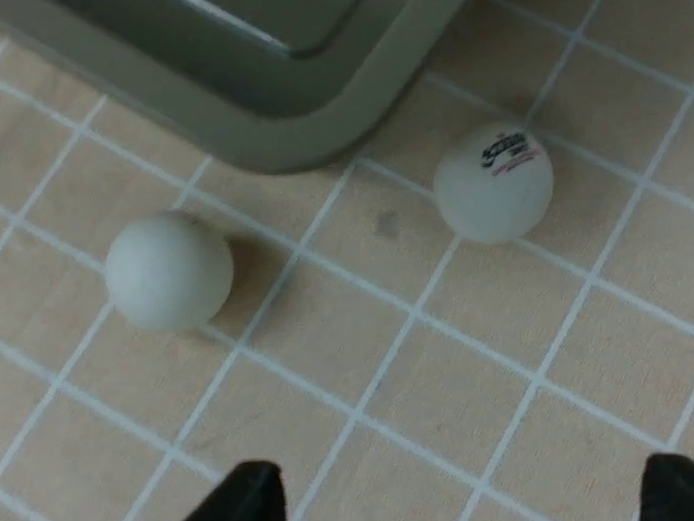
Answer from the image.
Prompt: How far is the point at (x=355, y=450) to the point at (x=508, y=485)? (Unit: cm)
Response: 5.2 cm

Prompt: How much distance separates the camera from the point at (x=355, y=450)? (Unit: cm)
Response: 31.2 cm

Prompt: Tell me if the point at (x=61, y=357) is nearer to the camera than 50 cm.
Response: Yes

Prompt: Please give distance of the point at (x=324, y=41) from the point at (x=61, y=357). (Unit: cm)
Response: 14.9 cm

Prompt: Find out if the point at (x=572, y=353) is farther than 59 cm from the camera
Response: No

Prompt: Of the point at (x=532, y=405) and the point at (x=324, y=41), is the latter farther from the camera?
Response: Yes

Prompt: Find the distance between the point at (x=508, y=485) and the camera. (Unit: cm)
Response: 30.2 cm

